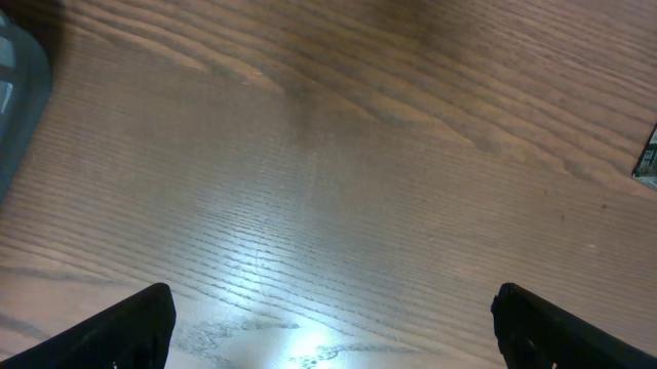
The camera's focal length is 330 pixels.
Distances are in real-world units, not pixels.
distance the spot at pixel (630, 315) to the spot at pixel (67, 172) = 494 millimetres
larger camera distance the spot at pixel (382, 281) or the spot at pixel (164, 315) = the spot at pixel (382, 281)
camera range to the spot at pixel (67, 172) = 253 millimetres
the spot at pixel (382, 281) → the spot at pixel (164, 315) length = 212 millimetres
depth at the spot at pixel (310, 326) = 279 millimetres
depth to the spot at pixel (419, 279) = 283 millimetres
